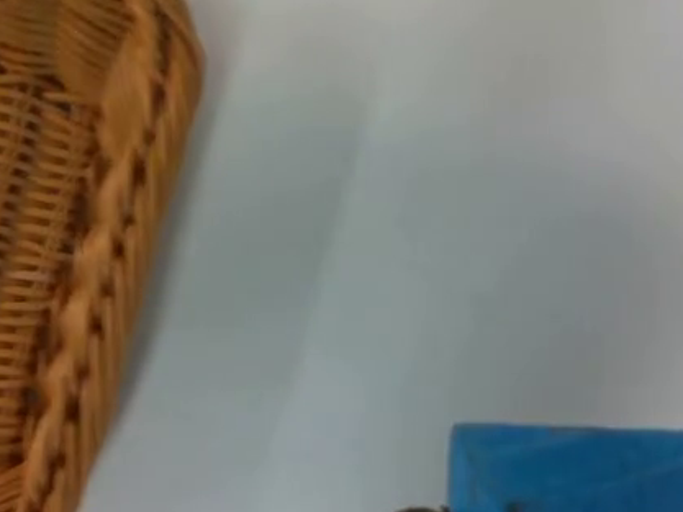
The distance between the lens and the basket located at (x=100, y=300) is 0.27 m.
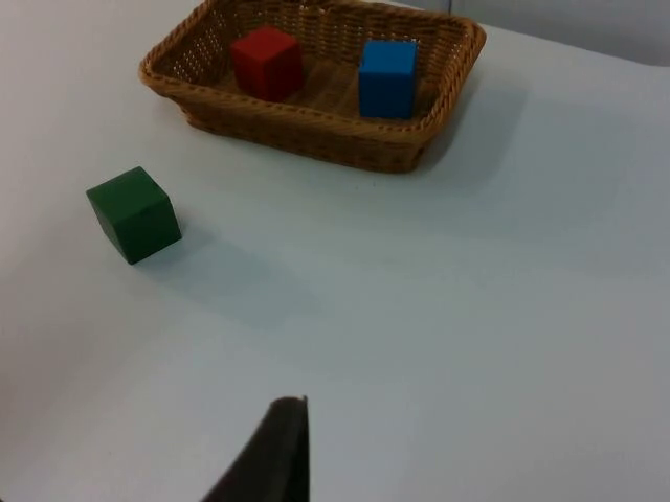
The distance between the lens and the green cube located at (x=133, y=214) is 0.49 m.
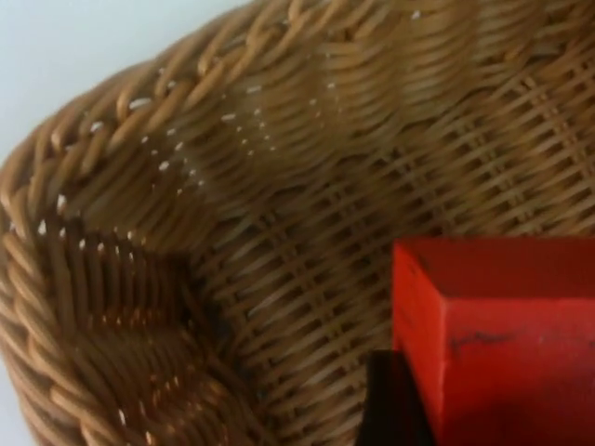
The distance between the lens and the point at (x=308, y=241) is 0.18 m.
